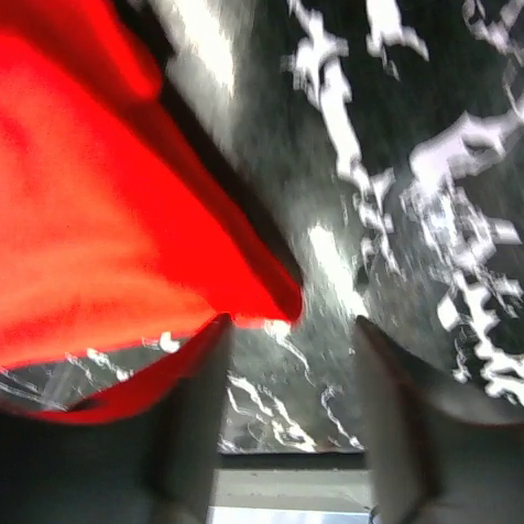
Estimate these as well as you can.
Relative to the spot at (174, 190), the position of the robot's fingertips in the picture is lower.
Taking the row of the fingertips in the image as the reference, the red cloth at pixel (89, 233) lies above it.
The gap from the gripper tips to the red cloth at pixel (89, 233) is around 2.8 inches.
